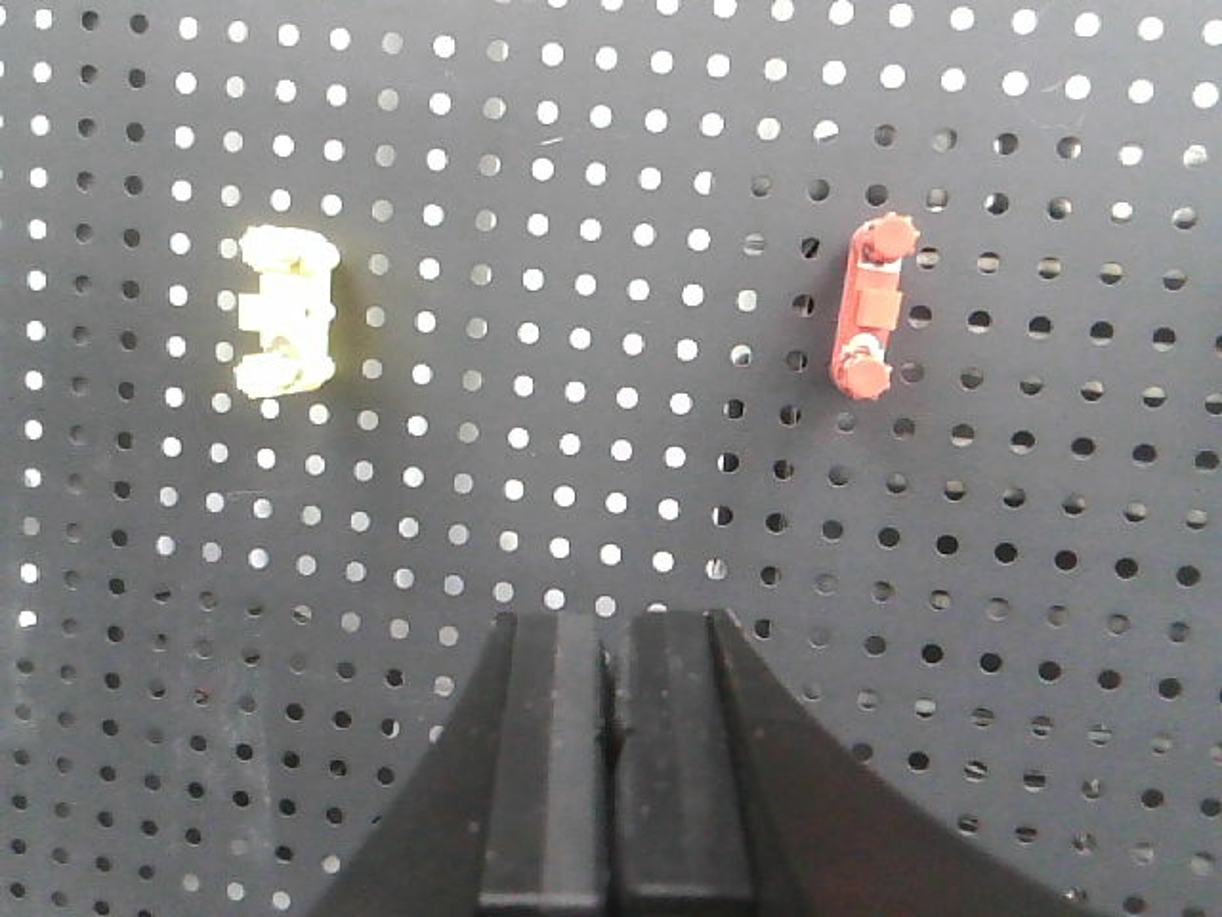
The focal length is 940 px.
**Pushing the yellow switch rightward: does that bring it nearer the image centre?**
yes

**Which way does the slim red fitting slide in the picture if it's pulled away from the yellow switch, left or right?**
right

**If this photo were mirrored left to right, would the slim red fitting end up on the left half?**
yes

